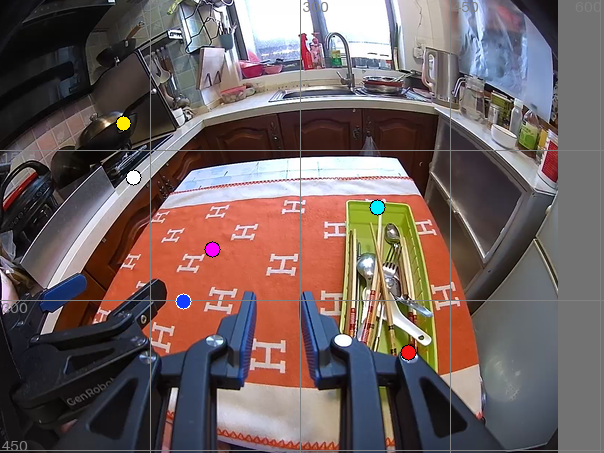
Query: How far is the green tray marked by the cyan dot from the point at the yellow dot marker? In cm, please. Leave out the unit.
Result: 82
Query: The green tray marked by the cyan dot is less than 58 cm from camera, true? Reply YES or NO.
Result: YES
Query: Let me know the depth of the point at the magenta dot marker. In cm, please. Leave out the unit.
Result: 41
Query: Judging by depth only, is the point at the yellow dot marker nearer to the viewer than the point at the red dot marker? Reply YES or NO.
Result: NO
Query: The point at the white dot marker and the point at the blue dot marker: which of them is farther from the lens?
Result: point at the white dot marker
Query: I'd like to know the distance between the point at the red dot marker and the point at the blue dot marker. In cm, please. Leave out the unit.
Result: 34
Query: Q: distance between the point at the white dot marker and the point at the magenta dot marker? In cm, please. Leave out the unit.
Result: 38
